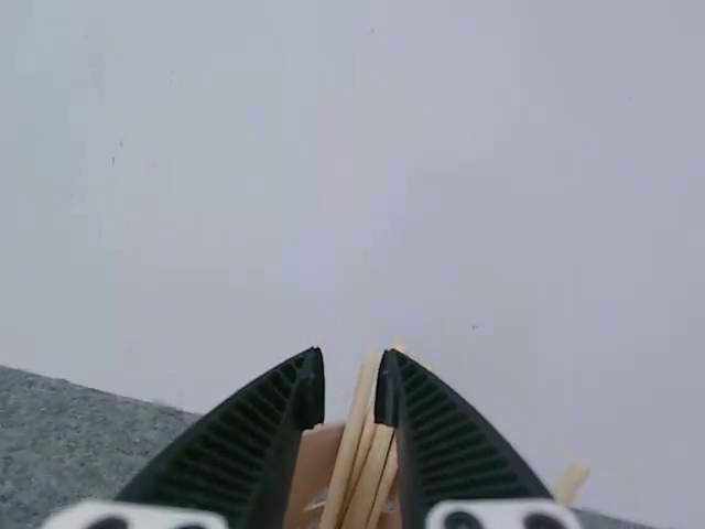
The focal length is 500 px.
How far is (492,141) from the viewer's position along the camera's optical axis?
29.6 cm

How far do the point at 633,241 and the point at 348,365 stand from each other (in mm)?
208

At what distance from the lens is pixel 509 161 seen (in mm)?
301

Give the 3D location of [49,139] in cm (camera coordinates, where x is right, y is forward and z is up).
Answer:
(-19.7, 31.2, 7.9)

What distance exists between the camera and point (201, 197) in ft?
1.062

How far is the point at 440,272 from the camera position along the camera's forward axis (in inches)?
13.07

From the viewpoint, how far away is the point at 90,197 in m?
0.327

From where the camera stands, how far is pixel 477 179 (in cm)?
30.6

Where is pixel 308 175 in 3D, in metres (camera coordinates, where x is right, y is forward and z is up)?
(-0.034, 0.313, 0.056)

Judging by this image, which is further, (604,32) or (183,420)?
(183,420)

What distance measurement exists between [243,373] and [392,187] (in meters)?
0.178

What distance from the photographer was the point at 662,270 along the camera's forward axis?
12.79 inches

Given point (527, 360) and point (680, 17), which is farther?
point (527, 360)

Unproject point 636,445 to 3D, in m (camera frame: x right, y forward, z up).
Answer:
(0.206, 0.378, -0.136)

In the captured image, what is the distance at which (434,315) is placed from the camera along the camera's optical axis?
345 millimetres

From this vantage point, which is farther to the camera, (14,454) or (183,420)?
(183,420)

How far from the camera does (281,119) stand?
301 mm

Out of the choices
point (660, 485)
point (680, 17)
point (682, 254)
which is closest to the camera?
point (680, 17)

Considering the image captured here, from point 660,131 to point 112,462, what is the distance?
1.260 ft

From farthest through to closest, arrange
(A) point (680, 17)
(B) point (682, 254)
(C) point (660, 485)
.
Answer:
(C) point (660, 485) > (B) point (682, 254) > (A) point (680, 17)

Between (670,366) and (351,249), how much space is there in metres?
0.239

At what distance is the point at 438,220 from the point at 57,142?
9.64 inches

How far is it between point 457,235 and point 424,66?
0.342 ft
